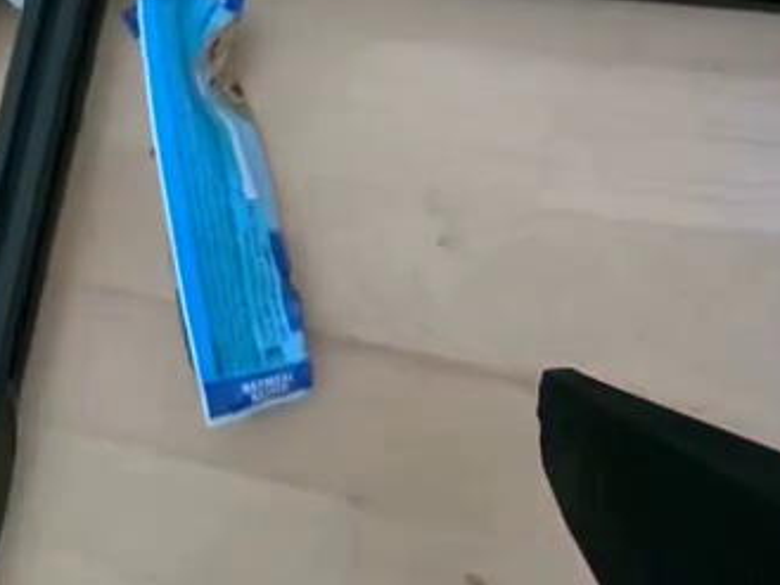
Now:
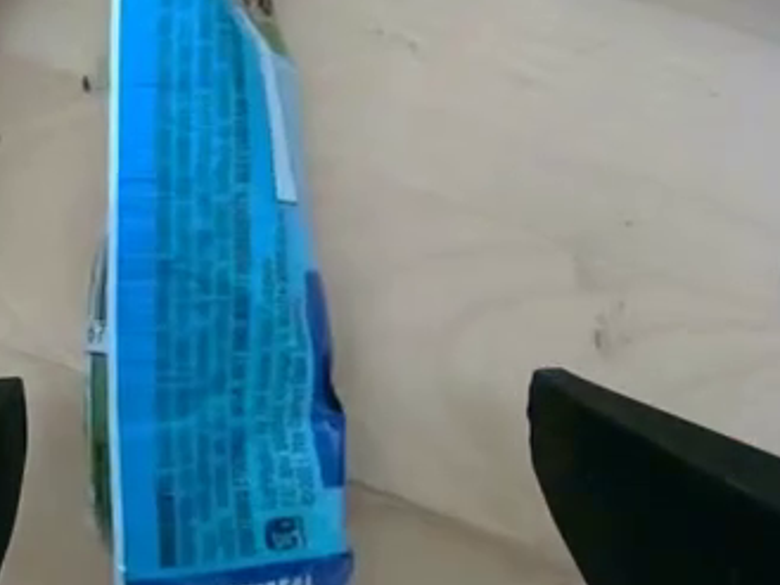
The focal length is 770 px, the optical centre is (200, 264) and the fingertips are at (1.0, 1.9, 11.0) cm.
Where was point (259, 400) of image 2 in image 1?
[253, 294]
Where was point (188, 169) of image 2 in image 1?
[199, 193]
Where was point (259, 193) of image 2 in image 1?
[236, 197]
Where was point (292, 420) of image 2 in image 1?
[273, 302]
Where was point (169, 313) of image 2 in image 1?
[202, 260]
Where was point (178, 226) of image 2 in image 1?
[199, 219]
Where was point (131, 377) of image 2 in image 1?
[190, 292]
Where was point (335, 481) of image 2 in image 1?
[297, 328]
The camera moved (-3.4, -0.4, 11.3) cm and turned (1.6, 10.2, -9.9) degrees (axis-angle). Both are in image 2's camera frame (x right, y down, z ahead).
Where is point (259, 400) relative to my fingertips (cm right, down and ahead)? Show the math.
In image 1: (253, 294)
Lens distortion: small
Without the rotation = (253, 294) rotated by (-1.6, -10.2, 9.9) degrees = (108, 313)
Disparity in x = 108 - 259 = -151 px
Pixels from centre = 108 - 200 = -92 px
Depth = (focal length × move right - pixels from centre × move ahead) / disparity = (770 × (-3.4) - (-92) × 11.3) / (-151) = (-2618 - (-1039.6)) / (-151) = -1578.4 / (-151) = 10.5 cm
Right of the camera = (x - centre x) × depth / focal length = (259 - 200) × 10.5 / 770 = 0.8 cm
Down from the camera = (y - centre y) × depth / focal length = (400 - 264) × 10.5 / 770 = 1.9 cm
From the fingertips = (right, down, depth) - fingertips = (0.8, 1.9, 10.5) - (1.0, 1.9, 11.0) = (-0.2, 0.0, -0.5) cm
If I closed now, would that point be between the fingertips? yes
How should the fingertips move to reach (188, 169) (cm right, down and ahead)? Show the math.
In image 1: (199, 193)
Lens distortion: small
Without the rotation = (199, 193) rotated by (-1.6, -10.2, 9.9) degrees = (72, 203)
Disparity in x = 72 - 188 = -116 px
Pixels from centre = 72 - 200 = -128 px
Depth = (focal length × move right - pixels from centre × move ahead) / disparity = (770 × (-3.4) - (-128) × 11.3) / (-116) = (-2618 - (-1446.4)) / (-116) = -1171.6 / (-116) = 10.1 cm
Right of the camera = (x - centre x) × depth / focal length = (188 - 200) × 10.1 / 770 = -0.2 cm
Down from the camera = (y - centre y) × depth / focal length = (169 - 264) × 10.1 / 770 = -1.2 cm
From the fingertips = (right, down, depth) - fingertips = (-0.2, -1.2, 10.1) - (1.0, 1.9, 11.0) = (-1.2, -3.1, -0.9) cm
If I closed now, would that point be between the fingertips? no
